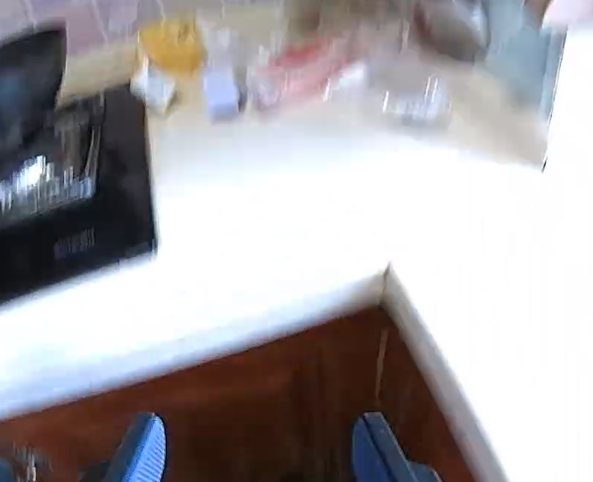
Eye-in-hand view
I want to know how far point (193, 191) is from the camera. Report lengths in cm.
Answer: 38.1 cm
